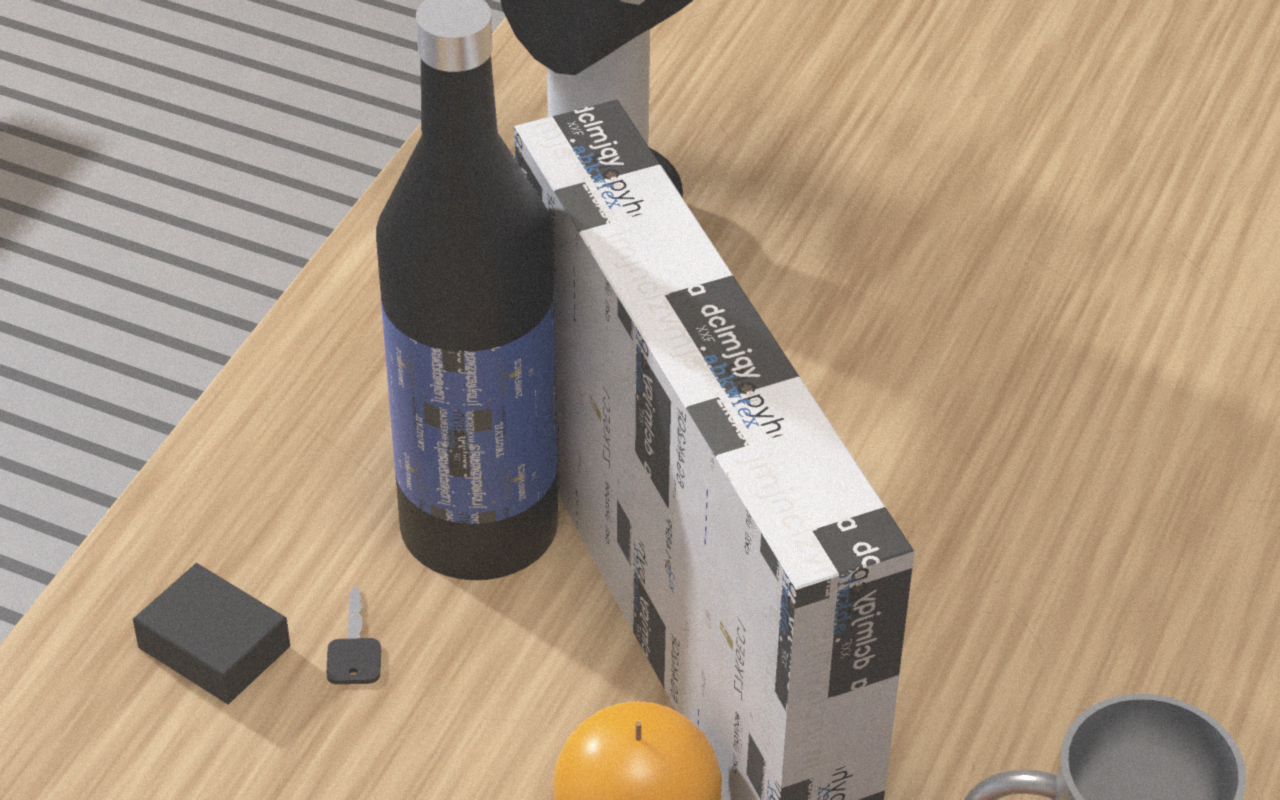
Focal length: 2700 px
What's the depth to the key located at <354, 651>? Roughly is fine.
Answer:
1.2 m.
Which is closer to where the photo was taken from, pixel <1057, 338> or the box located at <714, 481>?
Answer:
The box located at <714, 481>.
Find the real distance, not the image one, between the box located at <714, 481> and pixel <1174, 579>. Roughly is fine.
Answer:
0.3 m.
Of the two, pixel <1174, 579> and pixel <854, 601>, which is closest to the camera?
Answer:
Pixel <854, 601>.
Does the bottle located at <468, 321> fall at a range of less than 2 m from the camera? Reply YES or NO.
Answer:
YES.
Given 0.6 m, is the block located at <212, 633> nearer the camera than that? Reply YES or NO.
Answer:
NO.
